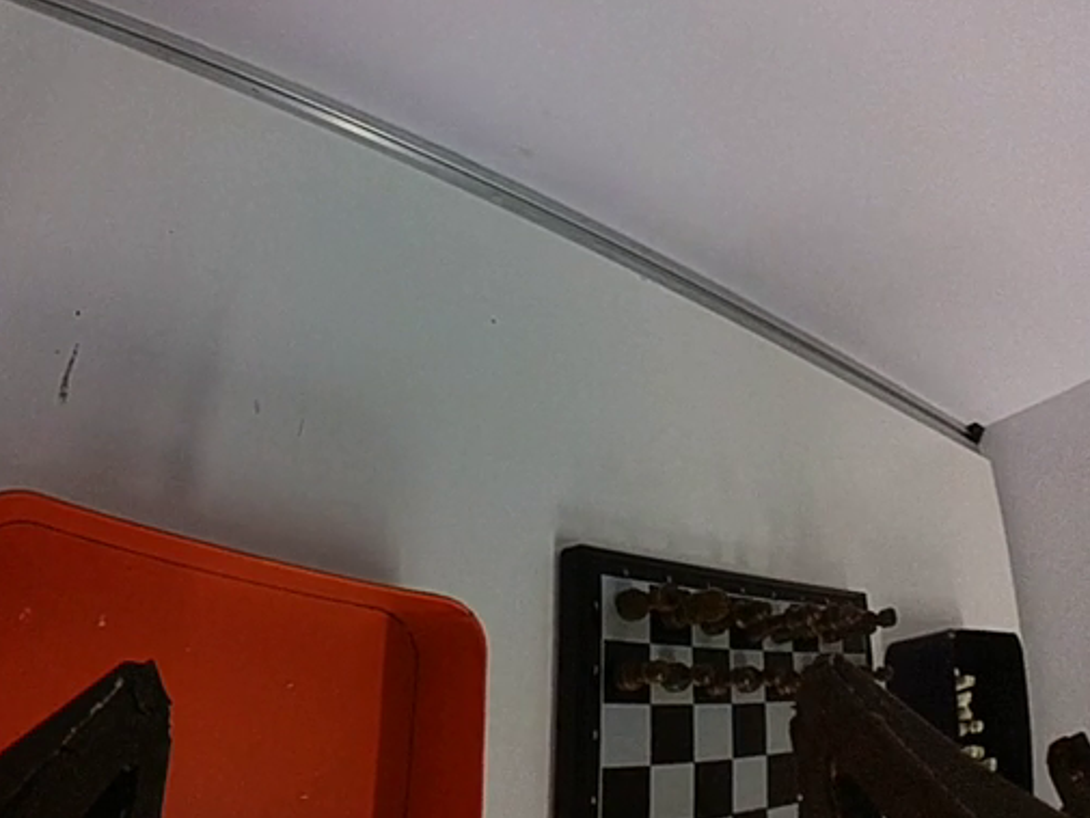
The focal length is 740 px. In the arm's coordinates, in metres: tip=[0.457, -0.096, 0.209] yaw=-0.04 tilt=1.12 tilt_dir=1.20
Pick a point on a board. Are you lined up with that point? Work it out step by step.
Board: at (672, 780)
Where the gripper would land if it went straight down: (181, 721)
Offset right in the image ~ 0.234 m
Offset up in the image ~ -0.021 m
Image right, in the arm's axes = (cos(yaw), sin(yaw)) = (cos(-0.04), sin(-0.04)) = (0.999, -0.040)
Image up, in the arm's axes = (-sin(yaw), cos(yaw)) = (0.040, 0.999)
Move = offset right * image right + offset up * image up = 0.234 * (0.999, -0.040) + (-0.021) * (0.040, 0.999) = (0.233, -0.030) m
New position = tip + move = (0.457, -0.096) + (0.233, -0.030) = (0.690, -0.126) m
Distance to move = sqrt(0.233**2 + (-0.030)**2) = 0.235 m
Lined up (within 0.02 m)? 0.235 >= 0.02, so no
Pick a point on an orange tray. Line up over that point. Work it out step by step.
Orange tray: at (327, 693)
Where the gripper would land if it went straight down: (181, 721)
Offset right in the image ~ 0.057 m
Offset up in the image ~ 0.018 m
Image right, in the arm's axes = (cos(yaw), sin(yaw)) = (cos(-0.04), sin(-0.04)) = (0.999, -0.040)
Image up, in the arm's axes = (-sin(yaw), cos(yaw)) = (0.040, 0.999)
Move = offset right * image right + offset up * image up = 0.057 * (0.999, -0.040) + 0.018 * (0.040, 0.999) = (0.058, 0.016) m
New position = tip + move = (0.457, -0.096) + (0.058, 0.016) = (0.515, -0.080) m
Distance to move = sqrt(0.058**2 + 0.016**2) = 0.060 m
Lined up already (within 0.02 m)? 0.060 >= 0.02, so no
